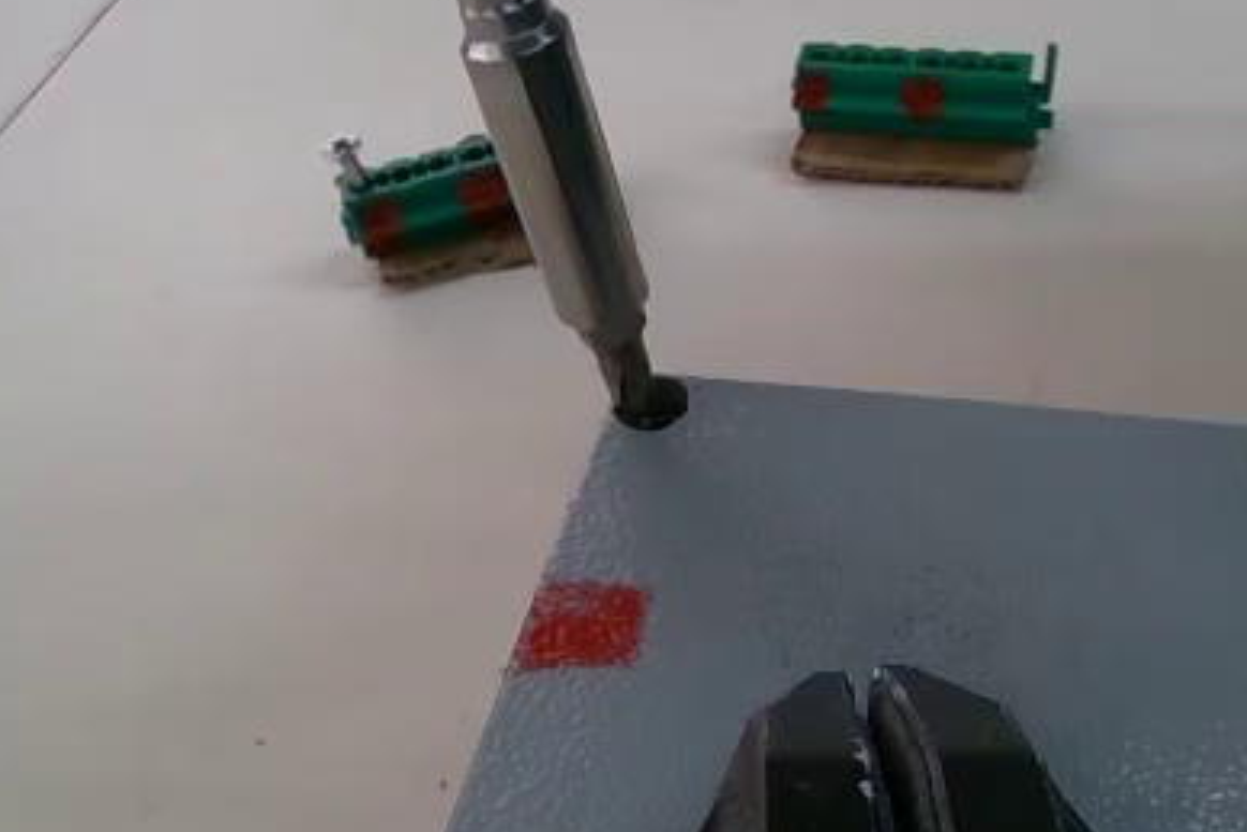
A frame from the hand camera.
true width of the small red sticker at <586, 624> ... 0.4 inches
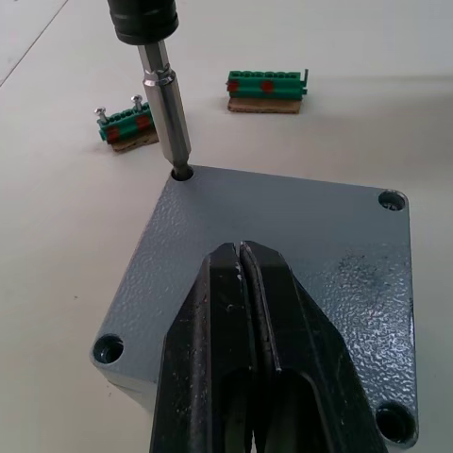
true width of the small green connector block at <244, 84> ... 0.6 inches
